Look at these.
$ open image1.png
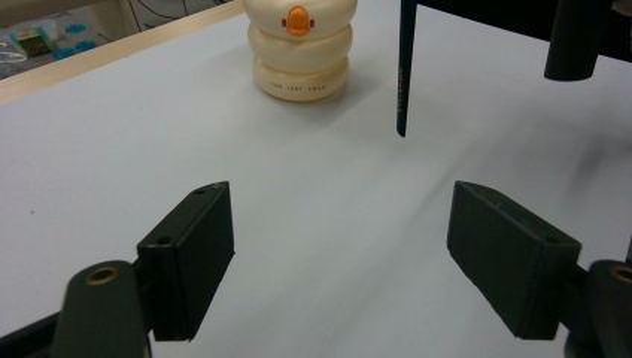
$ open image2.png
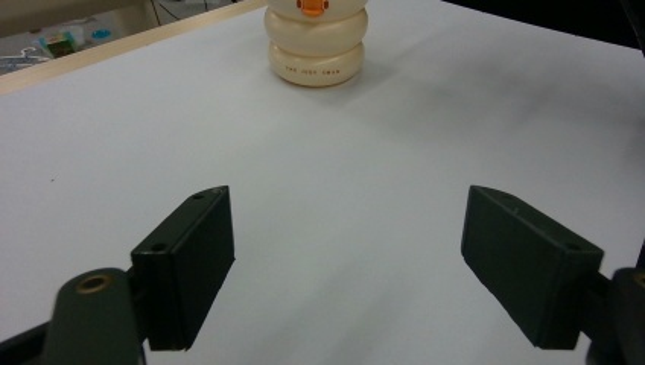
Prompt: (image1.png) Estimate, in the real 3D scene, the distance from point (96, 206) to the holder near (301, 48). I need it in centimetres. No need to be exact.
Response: 21 cm

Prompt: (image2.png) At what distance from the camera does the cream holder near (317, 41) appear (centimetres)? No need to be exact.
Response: 30 cm

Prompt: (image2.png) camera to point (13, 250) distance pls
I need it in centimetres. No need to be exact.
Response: 21 cm

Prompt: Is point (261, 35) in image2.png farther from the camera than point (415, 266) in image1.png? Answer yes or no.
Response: yes

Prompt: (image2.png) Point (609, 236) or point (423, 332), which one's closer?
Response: point (423, 332)

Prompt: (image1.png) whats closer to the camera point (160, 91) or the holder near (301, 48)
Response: the holder near (301, 48)

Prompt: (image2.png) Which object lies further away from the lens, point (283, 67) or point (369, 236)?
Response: point (283, 67)

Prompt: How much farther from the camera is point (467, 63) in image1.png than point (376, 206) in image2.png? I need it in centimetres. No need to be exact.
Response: 16 cm

